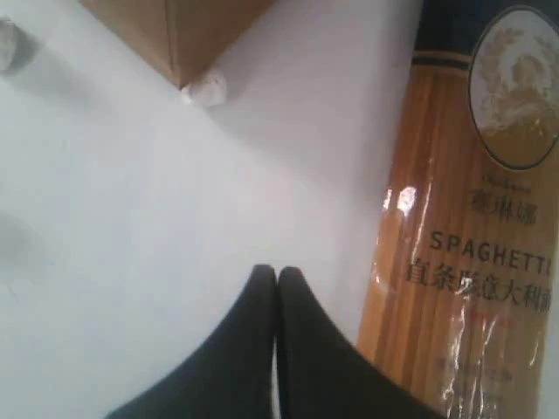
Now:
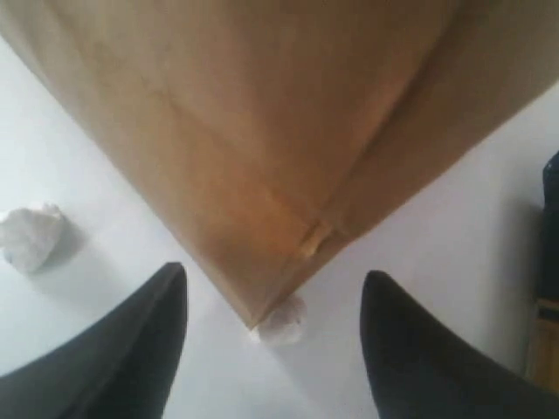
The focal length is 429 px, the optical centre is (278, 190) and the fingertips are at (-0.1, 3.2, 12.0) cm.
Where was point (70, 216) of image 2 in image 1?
[20, 23]
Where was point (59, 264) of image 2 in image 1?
[23, 63]
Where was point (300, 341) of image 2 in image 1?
[225, 102]
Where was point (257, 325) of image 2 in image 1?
[185, 87]
